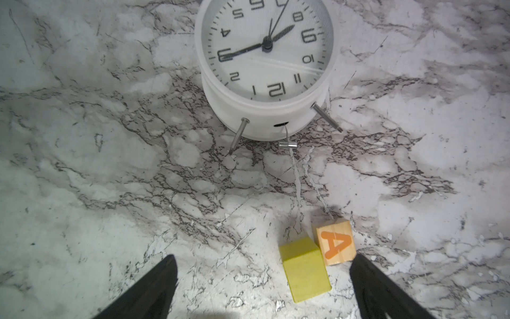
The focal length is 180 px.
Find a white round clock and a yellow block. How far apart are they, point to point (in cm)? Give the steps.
White round clock: at (265, 63), depth ≈ 13.1 cm
Yellow block: at (305, 269), depth ≈ 13.3 cm
Difference in the image plane ≈ 14.5 cm
Depth difference = 13.3 - 13.1 = 0.2 cm
Straight-line distance = √(difference in the image plane² + depth difference²) = √(14.5² + 0.2²) = 14.5 cm
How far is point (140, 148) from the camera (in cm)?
16.8
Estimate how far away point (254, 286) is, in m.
0.159
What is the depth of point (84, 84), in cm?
17.2
